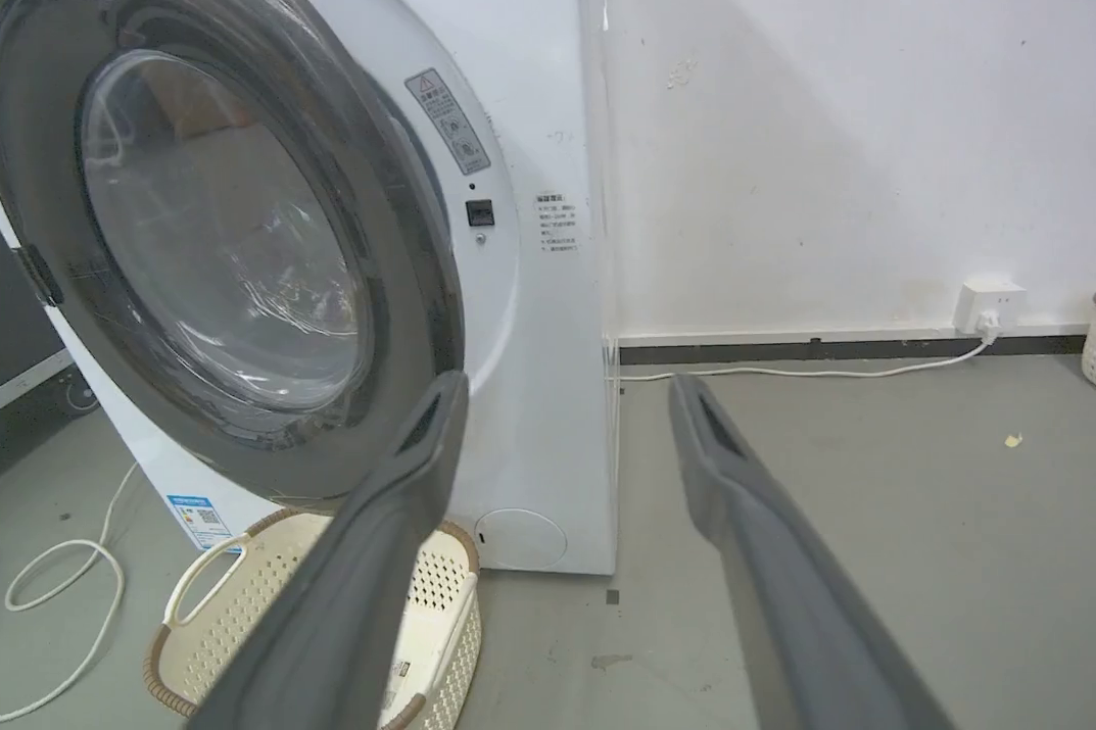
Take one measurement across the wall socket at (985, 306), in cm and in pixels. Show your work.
Actual size ≈ 11.5 cm
Opposite edges: (957, 306), (1023, 308)
Size in pixels = √((1023 − 957)² + (308 − 306)²) = 66 px
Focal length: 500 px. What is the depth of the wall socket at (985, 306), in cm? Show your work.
Depth = focal length × actual size / size in pixels = 500 × 11.5 / 66 = 87.1 cm
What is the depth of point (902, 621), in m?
0.565
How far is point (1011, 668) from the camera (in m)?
0.503
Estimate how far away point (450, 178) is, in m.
0.418
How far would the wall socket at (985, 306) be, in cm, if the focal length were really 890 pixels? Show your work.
Depth = focal length × actual size / size in pixels = 890 × 11.5 / 66 = 155.1 cm
